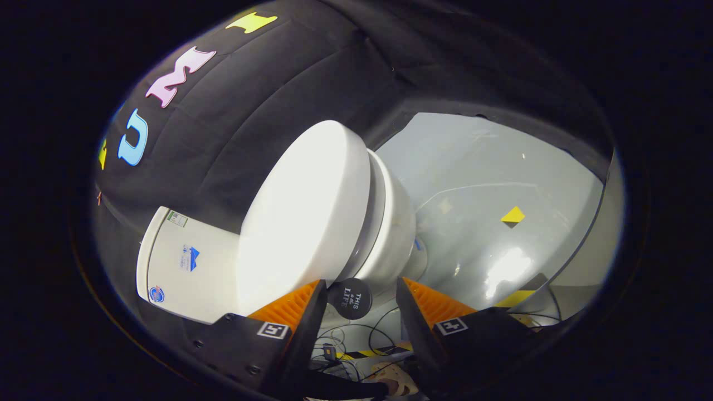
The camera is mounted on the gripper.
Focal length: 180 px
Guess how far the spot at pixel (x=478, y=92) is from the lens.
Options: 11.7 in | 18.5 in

18.5 in

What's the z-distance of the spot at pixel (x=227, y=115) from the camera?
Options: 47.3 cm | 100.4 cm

47.3 cm

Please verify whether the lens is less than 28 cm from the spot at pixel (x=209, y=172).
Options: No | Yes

No

